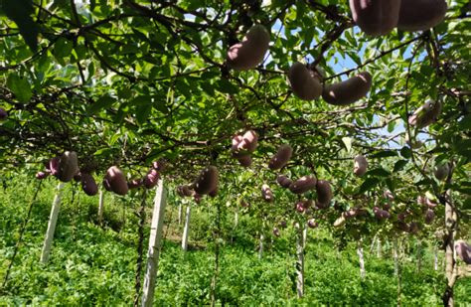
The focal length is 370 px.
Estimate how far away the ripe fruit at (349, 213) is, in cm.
294.3
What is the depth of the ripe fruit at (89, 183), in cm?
190.9
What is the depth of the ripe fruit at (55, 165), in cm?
180.7
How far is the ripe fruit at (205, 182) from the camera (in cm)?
164.8
